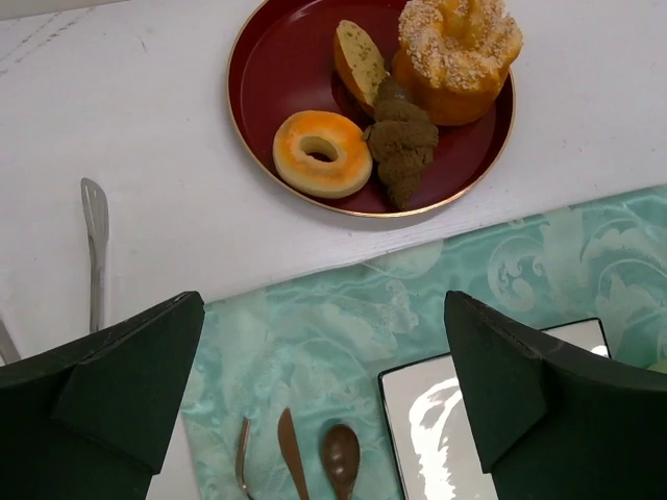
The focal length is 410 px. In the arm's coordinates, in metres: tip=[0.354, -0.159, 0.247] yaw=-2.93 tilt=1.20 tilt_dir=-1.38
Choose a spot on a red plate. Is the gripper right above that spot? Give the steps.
Red plate: pixel (281, 75)
Where the gripper would land: (317, 352)
Offset right in the image ≈ -0.041 m
Offset up in the image ≈ 0.293 m
Image right, in the arm's axes = (cos(yaw), sin(yaw)) = (cos(-2.93), sin(-2.93)) = (-0.978, -0.210)
Image up, in the arm's axes = (-sin(yaw), cos(yaw)) = (0.210, -0.978)
Move = offset right × image right + offset up × image up = -0.041 × (-0.978, -0.210) + 0.293 × (0.210, -0.978) = (0.102, -0.278) m
Target = tip + move = (0.354, -0.159) + (0.102, -0.278) = (0.456, -0.437) m
Distance to move = √(0.102² + (-0.278)²) = 0.296 m
Lined up (within 0.02 m)? 0.296 ≥ 0.02, so no
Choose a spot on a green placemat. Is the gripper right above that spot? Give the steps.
Green placemat: pixel (304, 344)
Where the gripper would land: (317, 352)
Offset right in the image ≈ -0.012 m
Offset up in the image ≈ 0.007 m
Image right, in the arm's axes = (cos(yaw), sin(yaw)) = (cos(-2.93), sin(-2.93)) = (-0.978, -0.210)
Image up, in the arm's axes = (-sin(yaw), cos(yaw)) = (0.210, -0.978)
Move = offset right × image right + offset up × image up = -0.012 × (-0.978, -0.210) + 0.007 × (0.210, -0.978) = (0.013, -0.004) m
Target = tip + move = (0.354, -0.159) + (0.013, -0.004) = (0.367, -0.163) m
Distance to move = √(0.013² + (-0.004)²) = 0.014 m
Lined up (within 0.02 m)? 0.014 < 0.02, so yes
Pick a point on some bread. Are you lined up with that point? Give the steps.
Bread: pixel (357, 57)
Where the gripper would land: (317, 352)
Offset right in the image ≈ 0.038 m
Offset up in the image ≈ 0.285 m
Image right, in the arm's axes = (cos(yaw), sin(yaw)) = (cos(-2.93), sin(-2.93)) = (-0.978, -0.210)
Image up, in the arm's axes = (-sin(yaw), cos(yaw)) = (0.210, -0.978)
Move = offset right × image right + offset up × image up = 0.038 × (-0.978, -0.210) + 0.285 × (0.210, -0.978) = (0.023, -0.287) m
Target = tip + move = (0.354, -0.159) + (0.023, -0.287) = (0.377, -0.446) m
Distance to move = √(0.023² + (-0.287)²) = 0.288 m
Lined up (within 0.02 m)? 0.288 ≥ 0.02, so no
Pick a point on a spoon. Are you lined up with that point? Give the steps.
Spoon: pixel (341, 457)
Where the gripper would land: (317, 352)
Offset right in the image ≈ 0.020 m
Offset up in the image ≈ -0.086 m
Image right, in the arm's axes = (cos(yaw), sin(yaw)) = (cos(-2.93), sin(-2.93)) = (-0.978, -0.210)
Image up, in the arm's axes = (-sin(yaw), cos(yaw)) = (0.210, -0.978)
Move = offset right × image right + offset up × image up = 0.020 × (-0.978, -0.210) + (-0.086) × (0.210, -0.978) = (-0.038, 0.080) m
Target = tip + move = (0.354, -0.159) + (-0.038, 0.080) = (0.316, -0.079) m
Distance to move = √((-0.038)² + 0.080²) = 0.089 m
Lined up (within 0.02 m)? 0.089 ≥ 0.02, so no
